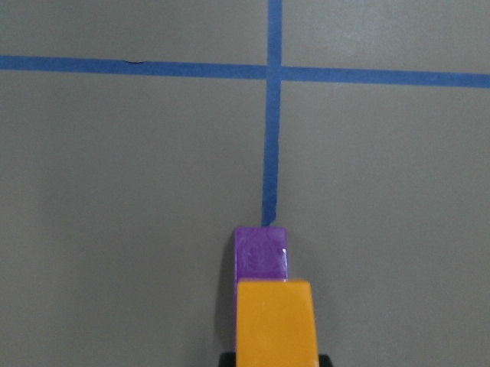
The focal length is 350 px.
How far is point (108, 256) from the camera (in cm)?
23.0
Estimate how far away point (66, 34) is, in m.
0.243
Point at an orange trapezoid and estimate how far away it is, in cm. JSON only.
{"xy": [276, 320], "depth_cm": 14.8}
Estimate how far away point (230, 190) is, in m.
0.235
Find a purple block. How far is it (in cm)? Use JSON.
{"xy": [262, 250], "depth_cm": 20.2}
